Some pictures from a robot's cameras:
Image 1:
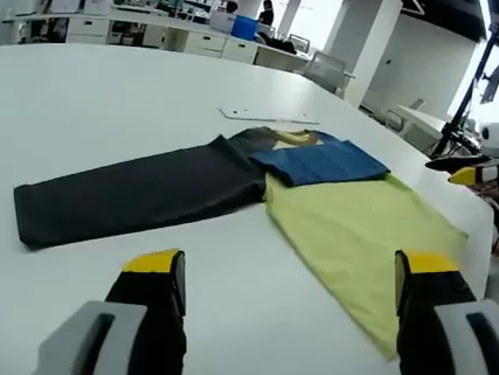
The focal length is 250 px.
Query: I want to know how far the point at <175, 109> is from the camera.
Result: The depth is 45.1 centimeters.
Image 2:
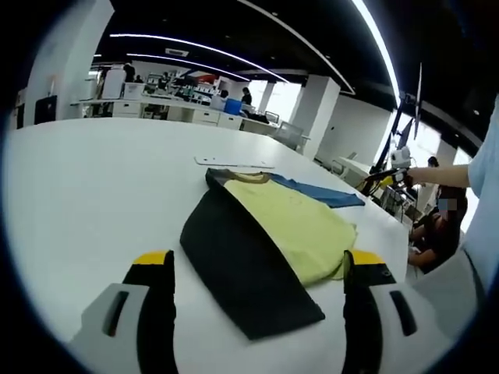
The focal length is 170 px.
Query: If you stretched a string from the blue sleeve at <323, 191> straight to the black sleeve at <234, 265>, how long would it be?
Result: Close to 45.3 centimeters.
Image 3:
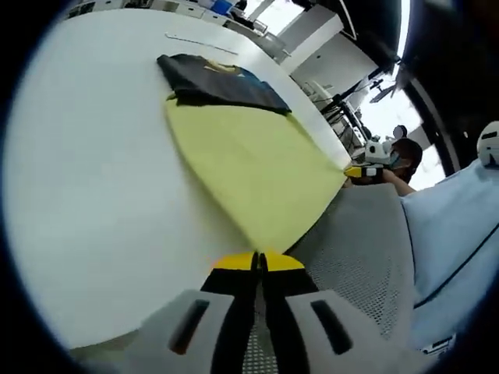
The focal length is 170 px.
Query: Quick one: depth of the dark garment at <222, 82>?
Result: Roughly 29.4 centimeters.
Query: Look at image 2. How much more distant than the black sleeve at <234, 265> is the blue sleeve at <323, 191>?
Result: Depth difference is 36.6 centimeters.
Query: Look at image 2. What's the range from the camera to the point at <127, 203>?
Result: It's roughly 20.4 centimeters from the lens.
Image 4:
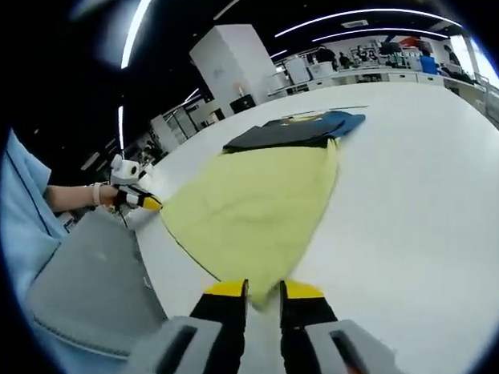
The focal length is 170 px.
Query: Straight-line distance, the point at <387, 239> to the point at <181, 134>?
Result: Just about 679.6 centimeters.
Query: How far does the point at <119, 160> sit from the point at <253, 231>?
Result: About 40.2 centimeters, straight-line.
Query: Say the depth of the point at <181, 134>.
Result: 594.8 centimeters from the camera.
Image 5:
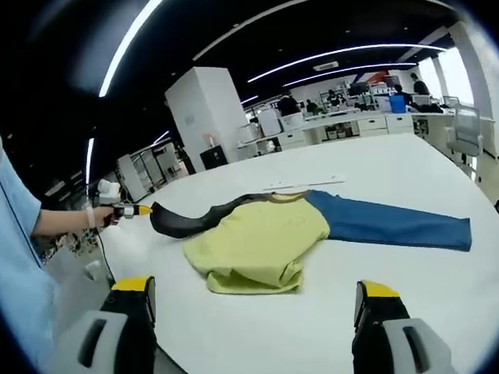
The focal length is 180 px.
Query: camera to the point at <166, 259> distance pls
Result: It's about 42.5 centimeters away.
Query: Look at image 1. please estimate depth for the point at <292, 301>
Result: I'd say 20.8 centimeters.
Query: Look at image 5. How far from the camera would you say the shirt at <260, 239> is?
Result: It's roughly 36.6 centimeters from the lens.
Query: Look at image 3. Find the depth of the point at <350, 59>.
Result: The camera is 324.4 centimeters from the point at <350, 59>.
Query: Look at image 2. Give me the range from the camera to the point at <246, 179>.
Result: Close to 42.1 centimeters.
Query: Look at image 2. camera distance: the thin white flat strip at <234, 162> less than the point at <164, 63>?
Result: yep
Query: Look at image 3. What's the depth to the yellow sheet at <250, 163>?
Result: Approximately 23.1 centimeters.
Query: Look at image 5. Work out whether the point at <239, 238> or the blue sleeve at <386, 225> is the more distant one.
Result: I think the point at <239, 238>.
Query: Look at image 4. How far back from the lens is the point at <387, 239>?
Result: 9.0 centimeters.
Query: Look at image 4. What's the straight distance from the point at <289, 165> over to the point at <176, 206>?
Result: About 23.8 centimeters.
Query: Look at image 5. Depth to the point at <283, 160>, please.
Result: Estimated at 95.2 centimeters.
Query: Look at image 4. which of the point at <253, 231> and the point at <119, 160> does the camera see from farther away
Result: The point at <119, 160> is more distant.
